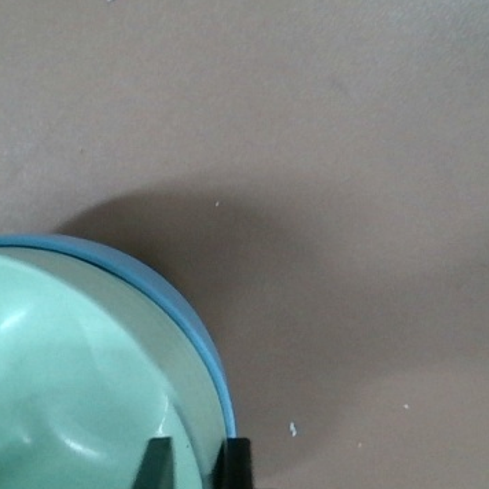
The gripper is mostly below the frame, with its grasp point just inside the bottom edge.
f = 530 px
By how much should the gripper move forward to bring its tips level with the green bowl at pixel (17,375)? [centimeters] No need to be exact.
5
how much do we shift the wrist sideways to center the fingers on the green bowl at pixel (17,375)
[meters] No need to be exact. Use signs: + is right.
-0.08
